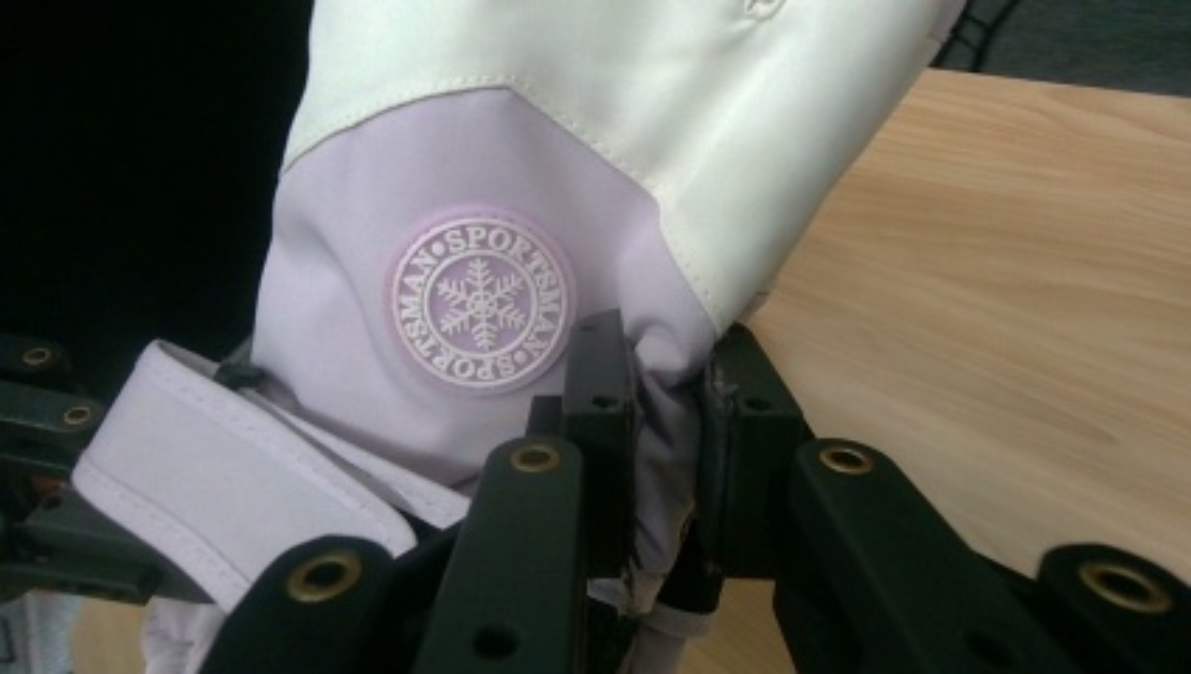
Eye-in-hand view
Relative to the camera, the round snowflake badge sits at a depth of nine centimetres.
